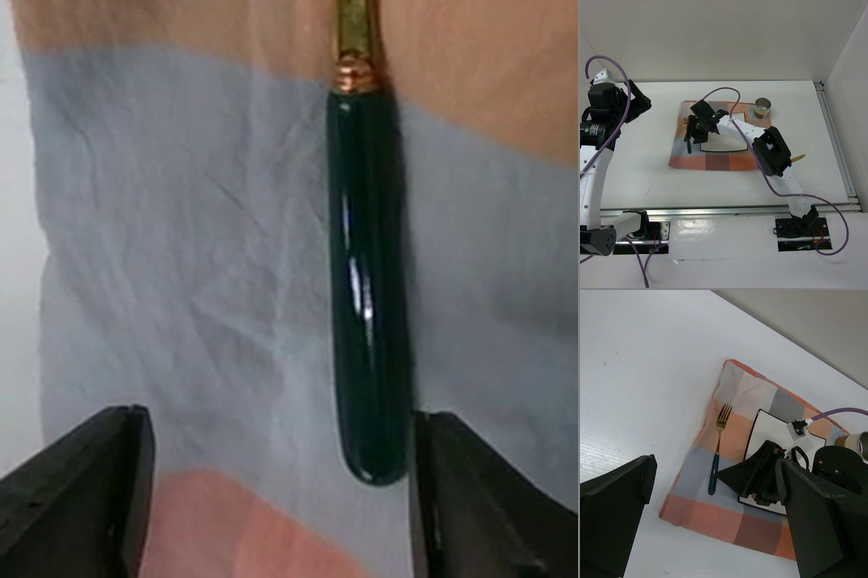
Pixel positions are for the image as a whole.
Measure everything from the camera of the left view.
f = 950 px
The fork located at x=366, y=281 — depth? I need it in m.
It's about 0.17 m away.
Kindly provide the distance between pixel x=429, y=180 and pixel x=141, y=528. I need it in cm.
Approximately 7 cm.
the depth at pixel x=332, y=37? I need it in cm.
Roughly 15 cm.
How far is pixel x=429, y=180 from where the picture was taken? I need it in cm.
Estimated at 15 cm.
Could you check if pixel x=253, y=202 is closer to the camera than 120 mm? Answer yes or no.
No.
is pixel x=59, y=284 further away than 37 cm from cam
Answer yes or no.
No.
